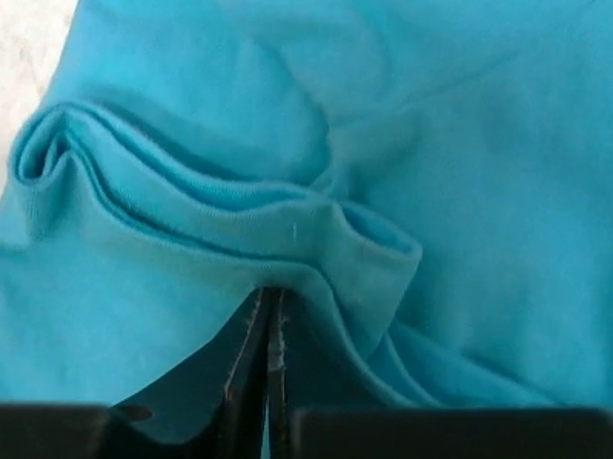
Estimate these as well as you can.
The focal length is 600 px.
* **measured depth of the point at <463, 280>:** 128 mm
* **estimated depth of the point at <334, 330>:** 135 mm
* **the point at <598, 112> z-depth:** 115 mm
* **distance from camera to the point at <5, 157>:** 176 mm
